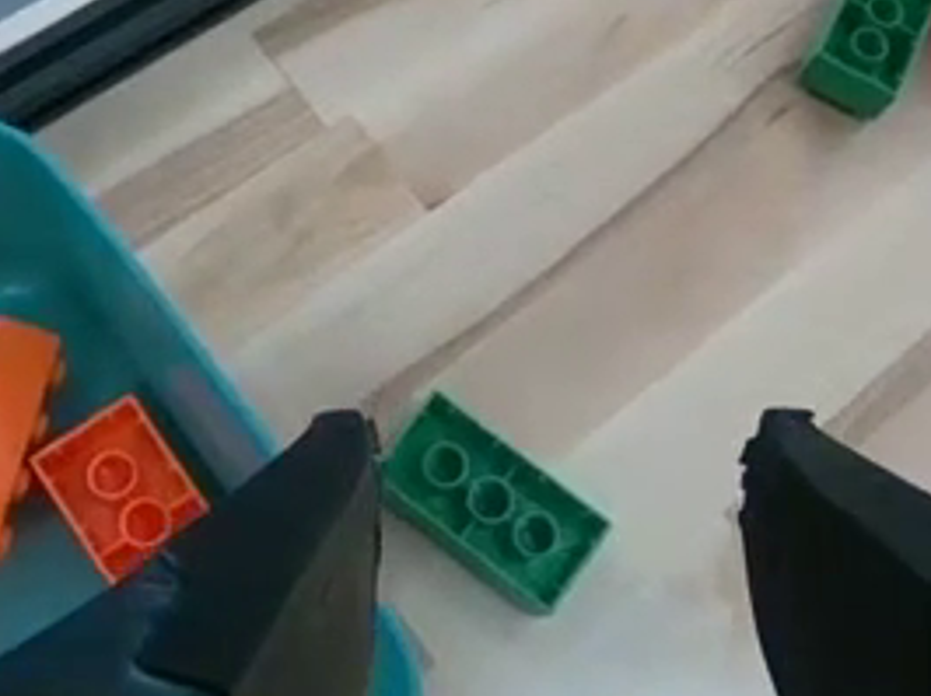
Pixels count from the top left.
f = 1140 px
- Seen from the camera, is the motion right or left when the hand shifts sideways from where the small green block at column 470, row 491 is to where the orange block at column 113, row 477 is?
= left
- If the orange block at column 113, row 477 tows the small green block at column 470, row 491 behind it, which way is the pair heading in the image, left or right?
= left
